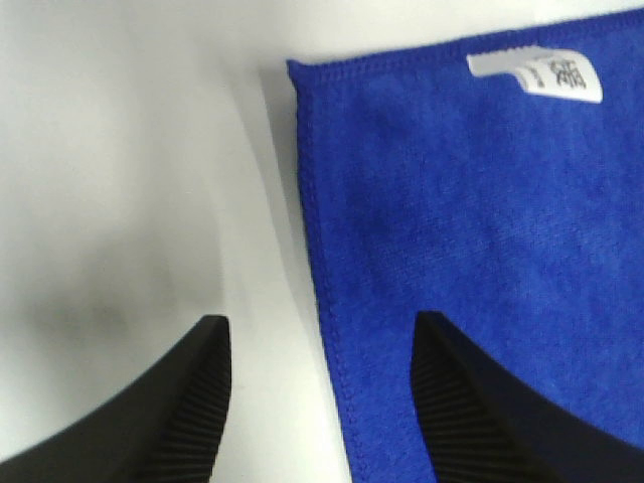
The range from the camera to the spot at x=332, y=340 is 6.2 in.
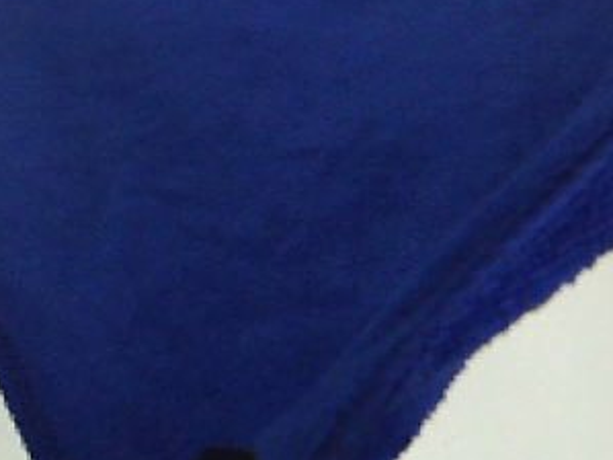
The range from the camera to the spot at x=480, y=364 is 15.8 in.
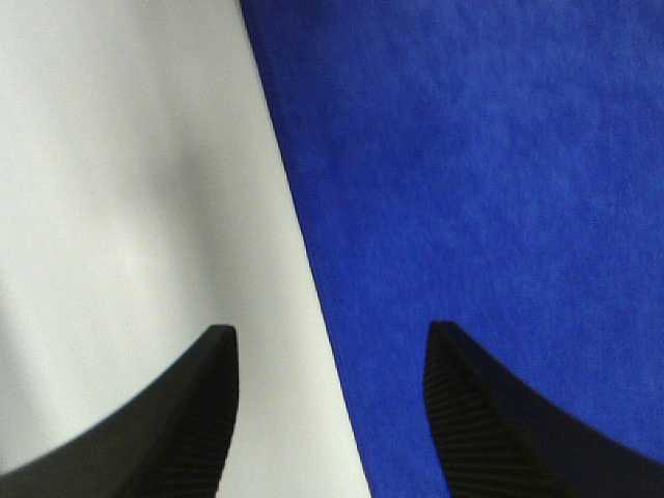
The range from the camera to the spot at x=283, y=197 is 9.6 in.
